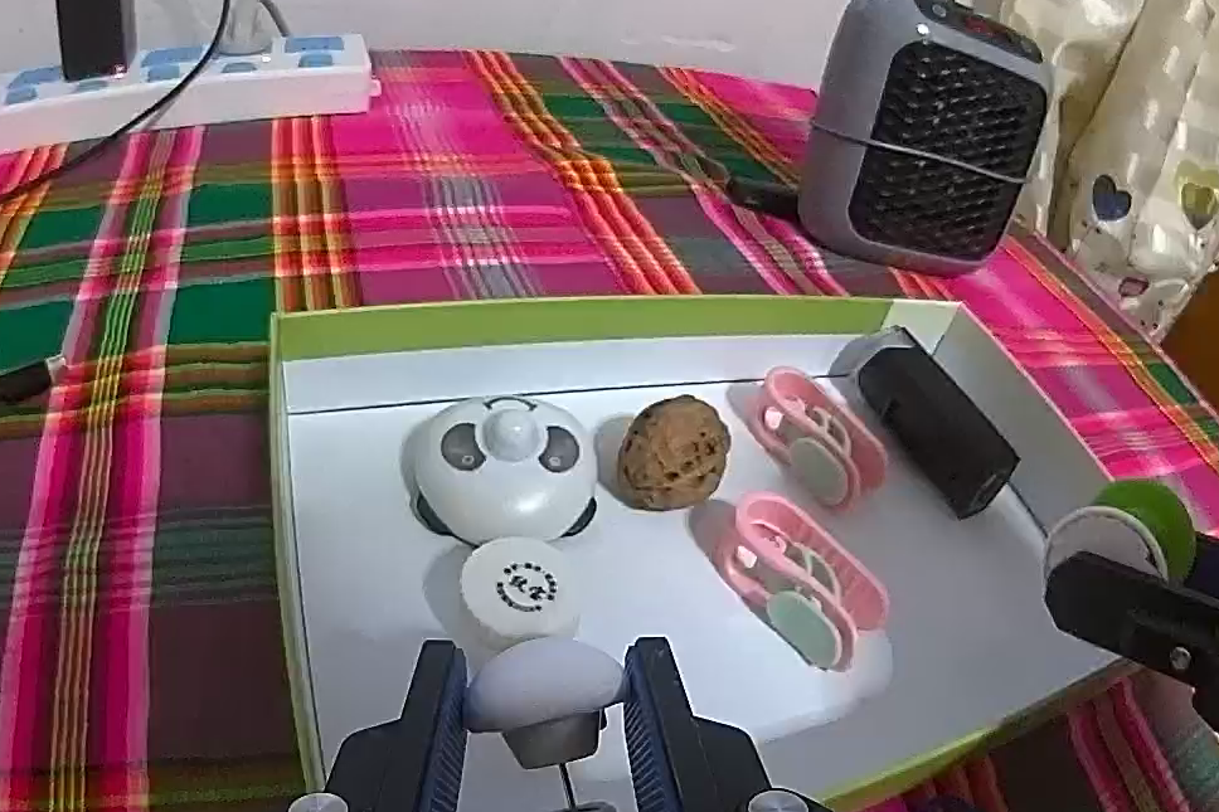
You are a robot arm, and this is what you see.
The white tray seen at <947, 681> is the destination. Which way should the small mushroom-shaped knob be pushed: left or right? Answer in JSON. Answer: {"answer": "right"}
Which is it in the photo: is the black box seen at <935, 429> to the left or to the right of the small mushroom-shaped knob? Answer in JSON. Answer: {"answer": "right"}
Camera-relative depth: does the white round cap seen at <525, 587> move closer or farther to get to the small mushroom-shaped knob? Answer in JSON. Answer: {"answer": "closer"}
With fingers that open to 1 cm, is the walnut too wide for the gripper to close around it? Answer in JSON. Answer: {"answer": true}
